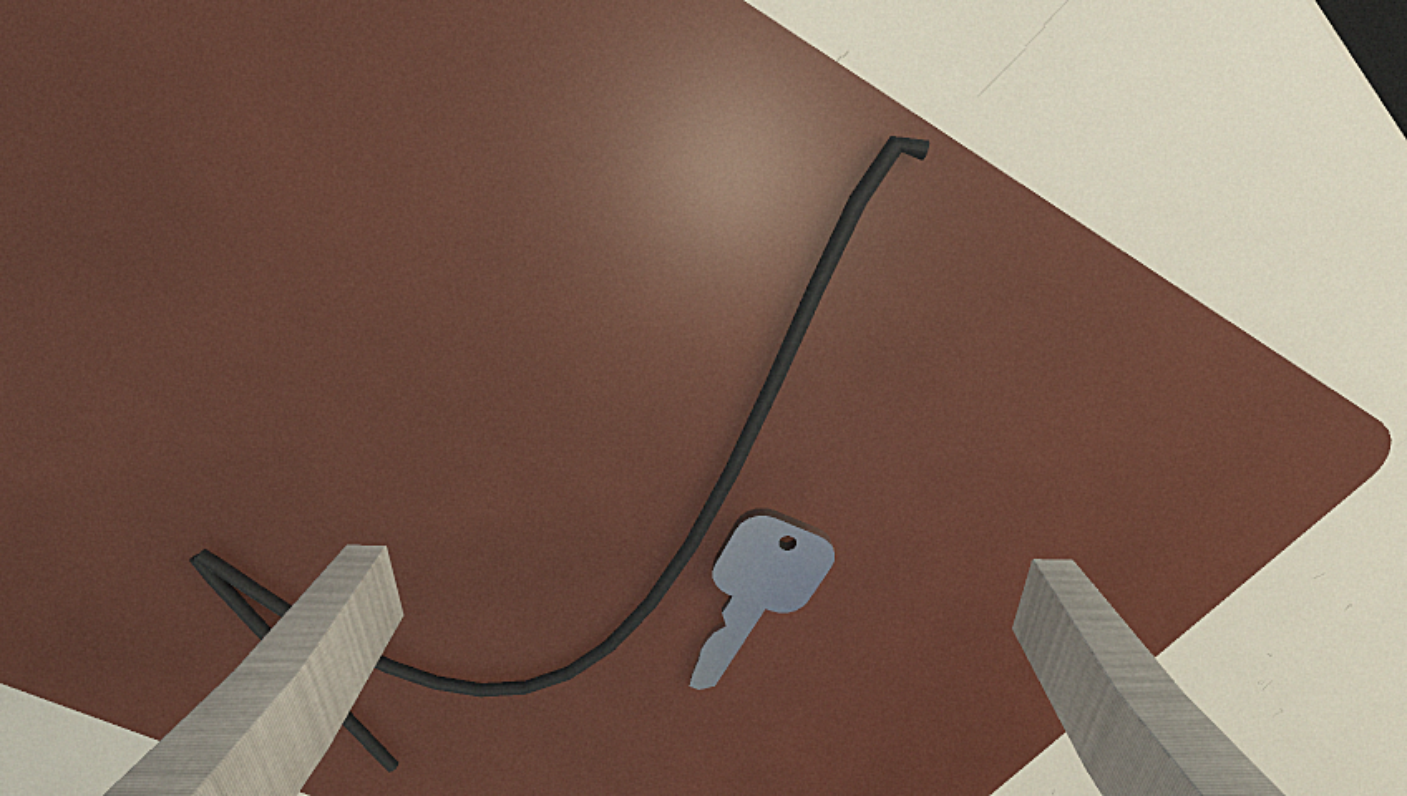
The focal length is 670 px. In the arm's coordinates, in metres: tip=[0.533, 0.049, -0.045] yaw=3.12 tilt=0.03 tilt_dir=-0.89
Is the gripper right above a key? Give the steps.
Key: pixel (760, 581)
Going straight down, the gripper lands at: (713, 448)
Offset right in the image ≈ 0.012 m
Offset up in the image ≈ -0.033 m
Image right, in the arm's axes = (cos(yaw), sin(yaw)) = (cos(3.12), sin(3.12)) = (-1.000, 0.022)
Image up, in the arm's axes = (-sin(yaw), cos(yaw)) = (-0.022, -1.000)
Move = offset right × image right + offset up × image up = 0.012 × (-1.000, 0.022) + (-0.033) × (-0.022, -1.000) = (-0.011, 0.033) m
New position = tip + move = (0.533, 0.049) + (-0.011, 0.033) = (0.522, 0.082) m
Distance to move = √((-0.011)² + 0.033²) = 0.035 m
Lined up (within 0.02 m)? 0.035 ≥ 0.02, so no
